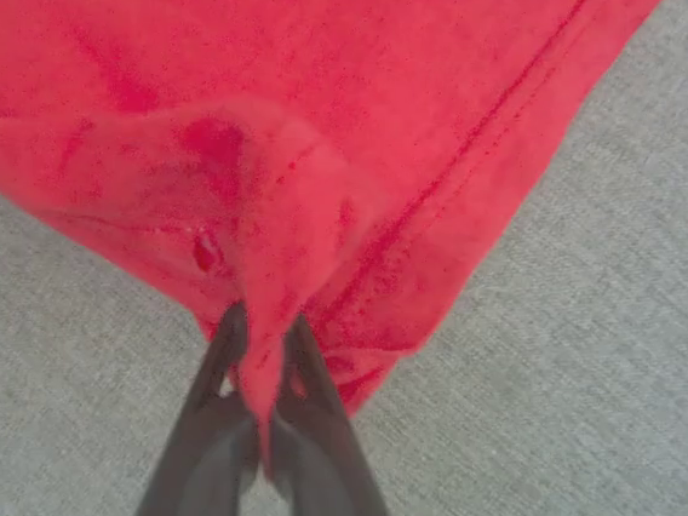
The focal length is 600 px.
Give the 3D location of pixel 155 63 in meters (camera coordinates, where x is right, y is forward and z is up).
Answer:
(-0.048, 0.147, 0.050)

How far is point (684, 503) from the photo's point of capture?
0.496 feet

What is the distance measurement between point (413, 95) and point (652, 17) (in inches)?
2.71

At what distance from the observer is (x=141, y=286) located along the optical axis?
0.155 m

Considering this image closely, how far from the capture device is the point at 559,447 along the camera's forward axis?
152mm

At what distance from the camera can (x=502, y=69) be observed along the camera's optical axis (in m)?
0.147

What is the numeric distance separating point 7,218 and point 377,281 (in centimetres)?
10.5

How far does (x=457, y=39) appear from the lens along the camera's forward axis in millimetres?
148

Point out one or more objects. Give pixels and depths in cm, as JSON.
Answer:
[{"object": "garment", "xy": [252, 11], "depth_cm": 14.9}]

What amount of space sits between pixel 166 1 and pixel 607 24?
0.107 meters

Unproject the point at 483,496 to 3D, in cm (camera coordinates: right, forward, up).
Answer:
(3.3, 15.1, -5.7)

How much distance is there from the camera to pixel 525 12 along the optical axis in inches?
5.89

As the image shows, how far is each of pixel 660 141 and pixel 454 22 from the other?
59mm

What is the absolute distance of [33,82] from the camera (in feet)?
0.469

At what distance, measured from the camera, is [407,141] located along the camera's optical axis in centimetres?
14.4
